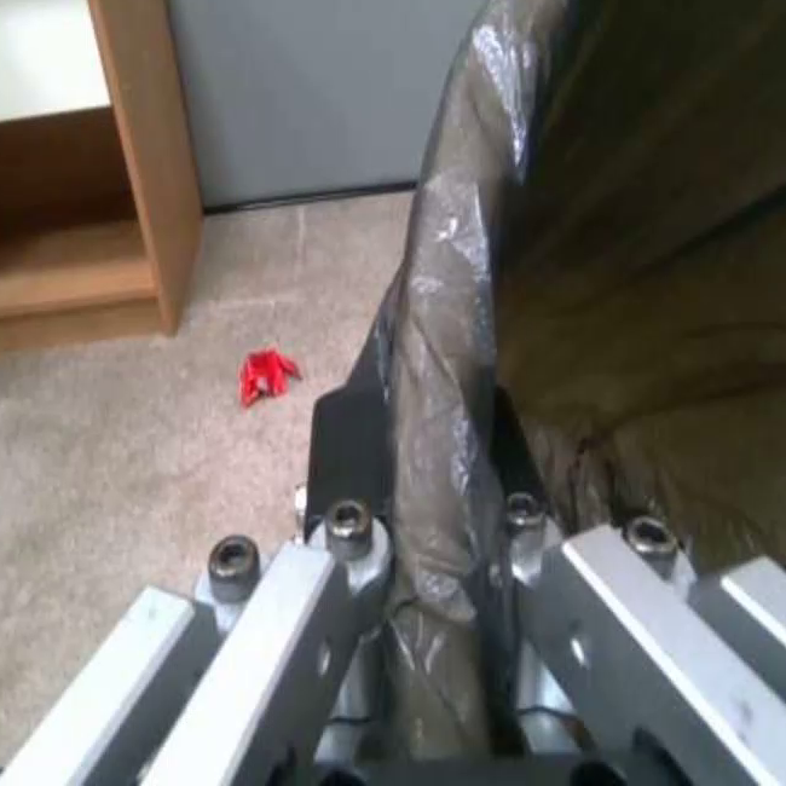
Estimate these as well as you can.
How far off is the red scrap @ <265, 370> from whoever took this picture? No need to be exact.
Around 85 cm

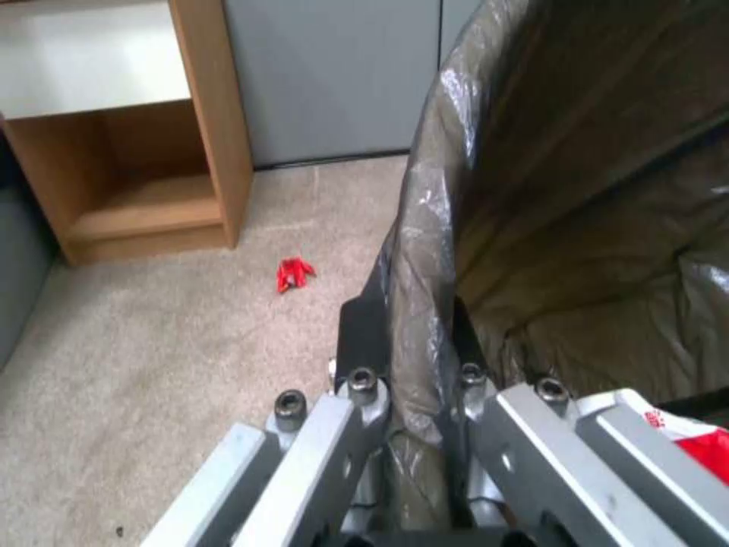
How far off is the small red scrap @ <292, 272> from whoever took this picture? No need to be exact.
Around 83 cm

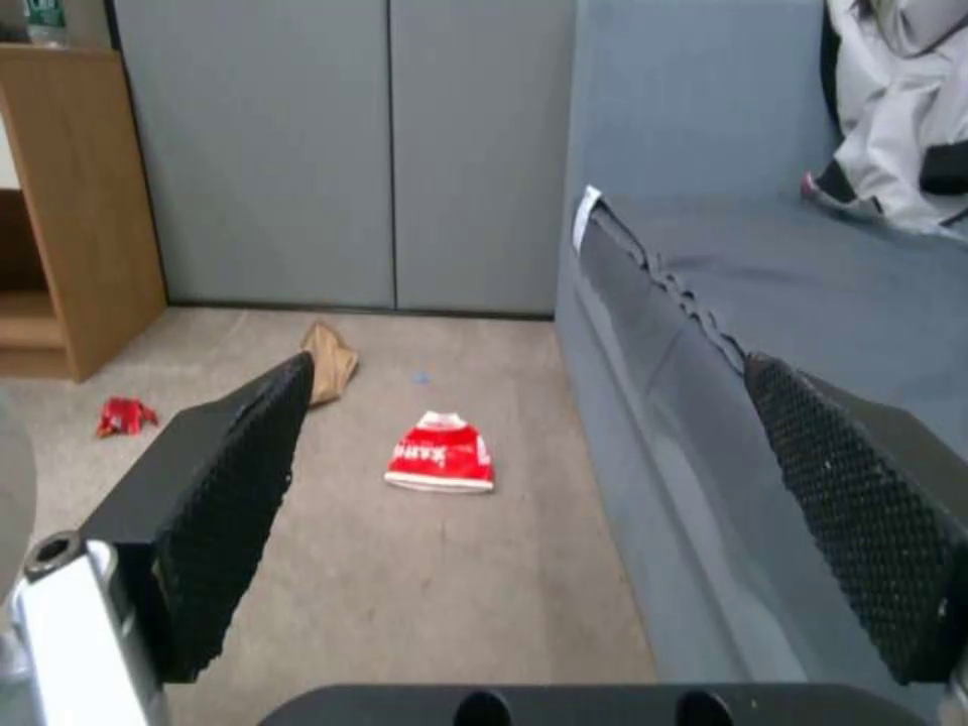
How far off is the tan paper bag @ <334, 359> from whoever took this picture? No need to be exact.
Around 103 cm

